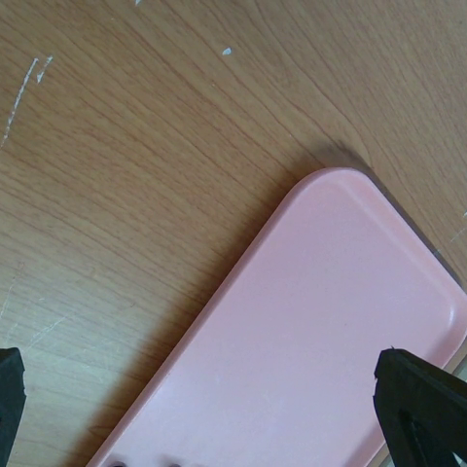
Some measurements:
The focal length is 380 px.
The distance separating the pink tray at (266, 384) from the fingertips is 6.3 in.
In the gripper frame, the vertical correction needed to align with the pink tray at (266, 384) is 4.4 in down.
